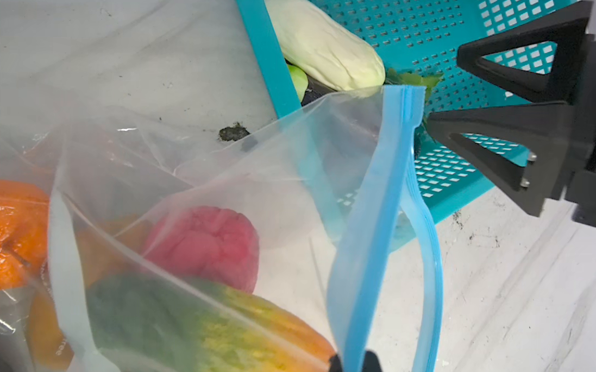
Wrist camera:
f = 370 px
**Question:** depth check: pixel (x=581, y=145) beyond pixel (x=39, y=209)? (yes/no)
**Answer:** no

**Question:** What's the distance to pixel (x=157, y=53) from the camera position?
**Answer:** about 301 millimeters

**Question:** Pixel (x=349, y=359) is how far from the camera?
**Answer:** about 84 millimeters

